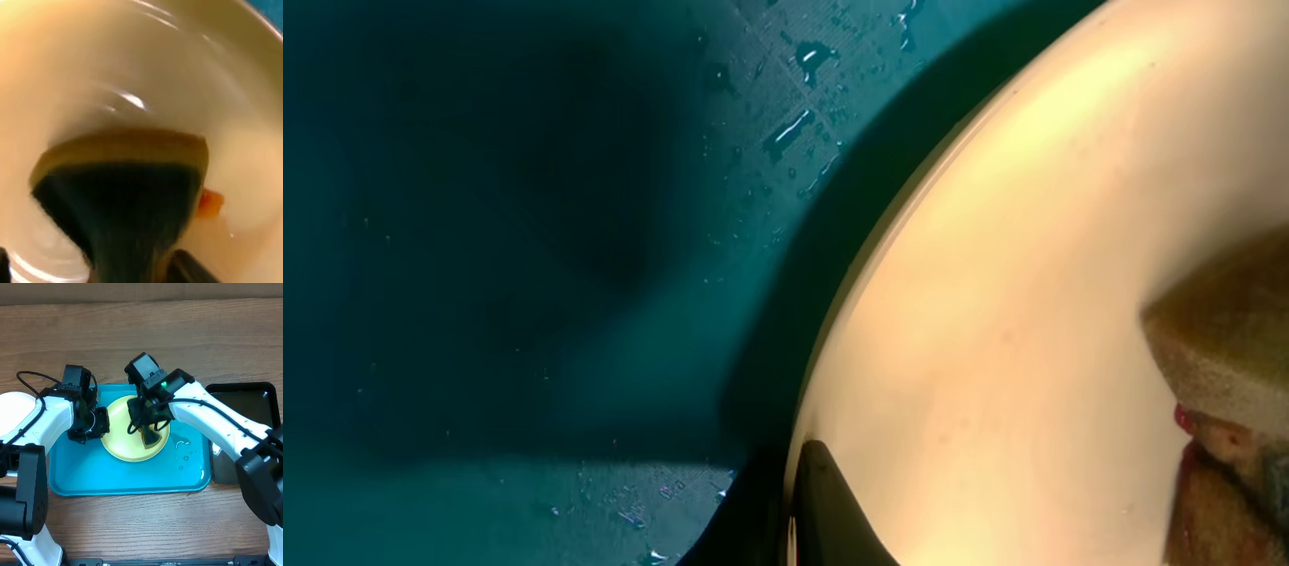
**What depth does the camera see the spot at (216, 207) at in mm?**
146 mm.

**Is the spot at (225, 183) out past 60 mm from the camera?**
Yes.

**What's the camera's distance to the spot at (249, 23) in mm?**
129 mm.

